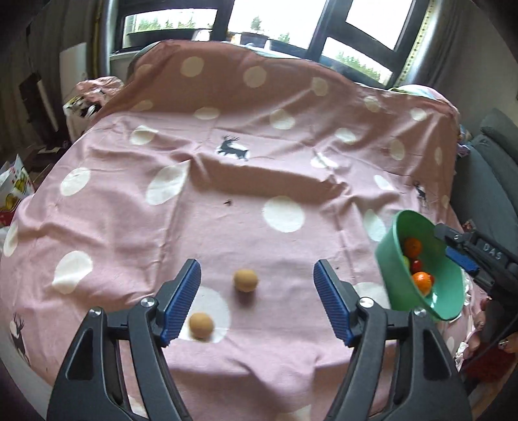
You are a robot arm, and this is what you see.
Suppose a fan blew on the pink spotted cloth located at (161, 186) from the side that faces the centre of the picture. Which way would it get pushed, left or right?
left
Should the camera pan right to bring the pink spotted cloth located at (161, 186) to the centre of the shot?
no
